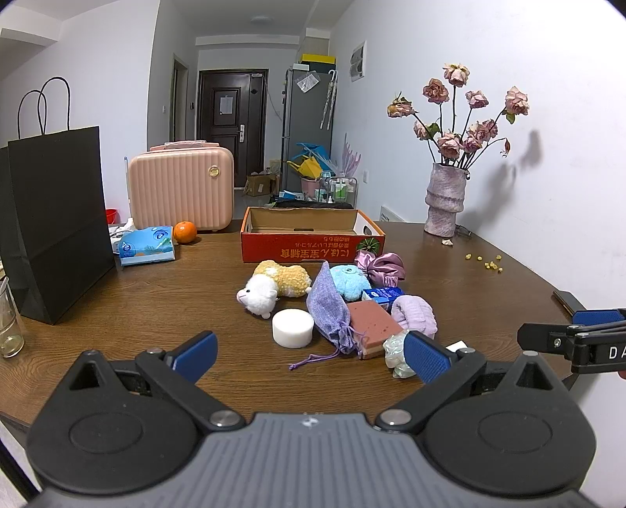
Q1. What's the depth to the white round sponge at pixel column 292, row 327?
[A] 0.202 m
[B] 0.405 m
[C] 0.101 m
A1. B

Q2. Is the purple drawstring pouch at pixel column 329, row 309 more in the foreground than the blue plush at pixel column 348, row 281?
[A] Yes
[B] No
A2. A

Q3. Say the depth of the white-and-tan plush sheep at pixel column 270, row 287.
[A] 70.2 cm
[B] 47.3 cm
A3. B

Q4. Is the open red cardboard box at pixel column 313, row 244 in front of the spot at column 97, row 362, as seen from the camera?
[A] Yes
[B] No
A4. B

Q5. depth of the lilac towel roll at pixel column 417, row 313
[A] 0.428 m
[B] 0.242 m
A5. A

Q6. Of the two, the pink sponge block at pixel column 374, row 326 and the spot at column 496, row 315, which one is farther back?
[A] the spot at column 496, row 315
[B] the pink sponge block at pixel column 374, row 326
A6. A

